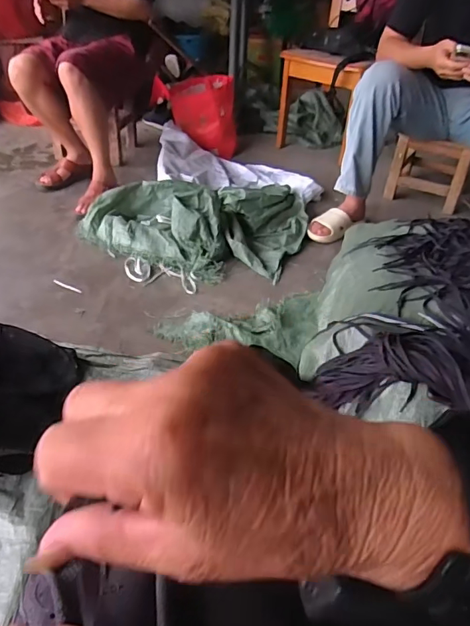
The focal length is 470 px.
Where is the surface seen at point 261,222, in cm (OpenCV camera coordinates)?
(9.8, -32.9, 171.7)

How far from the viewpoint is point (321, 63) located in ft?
7.259

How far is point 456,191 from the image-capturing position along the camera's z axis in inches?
74.37

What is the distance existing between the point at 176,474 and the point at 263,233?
162.7 centimetres

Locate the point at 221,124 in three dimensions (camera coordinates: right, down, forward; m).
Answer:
(-0.067, -0.935, 2.337)

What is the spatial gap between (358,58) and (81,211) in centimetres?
139.5

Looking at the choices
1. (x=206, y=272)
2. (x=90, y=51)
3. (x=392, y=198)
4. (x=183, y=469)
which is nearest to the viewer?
(x=183, y=469)

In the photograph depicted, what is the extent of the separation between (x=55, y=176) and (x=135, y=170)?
389mm

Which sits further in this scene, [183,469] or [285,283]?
[285,283]

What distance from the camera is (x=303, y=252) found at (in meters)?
1.661

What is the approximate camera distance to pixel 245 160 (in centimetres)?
245.7

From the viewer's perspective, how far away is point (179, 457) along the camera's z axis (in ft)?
0.439

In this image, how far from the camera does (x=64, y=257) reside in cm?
156.7

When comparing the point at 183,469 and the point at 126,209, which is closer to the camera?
the point at 183,469

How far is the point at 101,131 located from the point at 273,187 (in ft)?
2.303

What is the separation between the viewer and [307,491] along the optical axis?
0.143 meters

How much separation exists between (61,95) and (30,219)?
0.509 metres

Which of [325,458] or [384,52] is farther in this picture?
[384,52]

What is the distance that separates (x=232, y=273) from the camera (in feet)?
5.042

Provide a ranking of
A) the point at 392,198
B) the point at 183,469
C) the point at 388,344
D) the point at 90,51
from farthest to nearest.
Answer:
1. the point at 392,198
2. the point at 90,51
3. the point at 388,344
4. the point at 183,469

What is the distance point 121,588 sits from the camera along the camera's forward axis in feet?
1.146

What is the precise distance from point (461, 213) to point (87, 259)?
1608 mm

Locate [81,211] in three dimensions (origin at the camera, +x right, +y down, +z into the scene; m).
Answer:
(-0.554, -0.367, 1.711)
